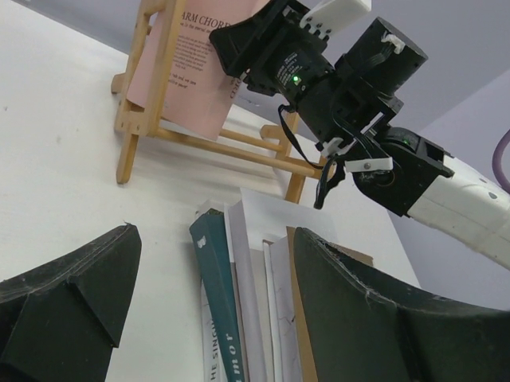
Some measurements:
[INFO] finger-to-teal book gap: 11.1 in
